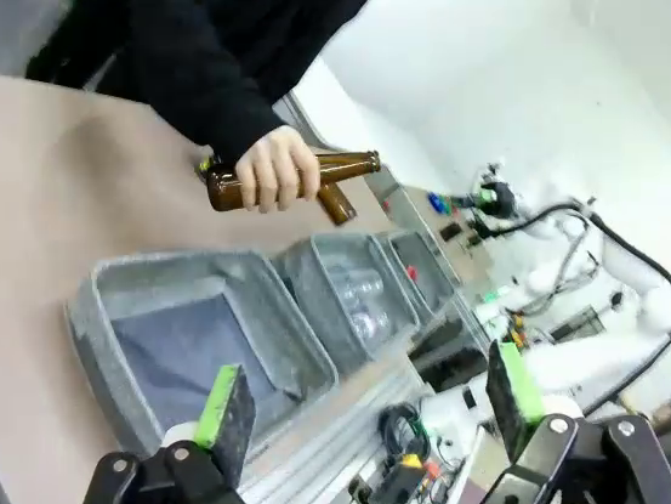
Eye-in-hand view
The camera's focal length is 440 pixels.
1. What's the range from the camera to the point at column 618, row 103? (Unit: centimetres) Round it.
311 centimetres
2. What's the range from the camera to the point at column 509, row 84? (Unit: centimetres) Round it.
358 centimetres
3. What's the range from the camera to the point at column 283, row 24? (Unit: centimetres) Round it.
77 centimetres
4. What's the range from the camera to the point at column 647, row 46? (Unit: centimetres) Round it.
238 centimetres
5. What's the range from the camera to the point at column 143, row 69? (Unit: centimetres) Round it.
48 centimetres
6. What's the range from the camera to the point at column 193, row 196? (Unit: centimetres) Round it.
66 centimetres
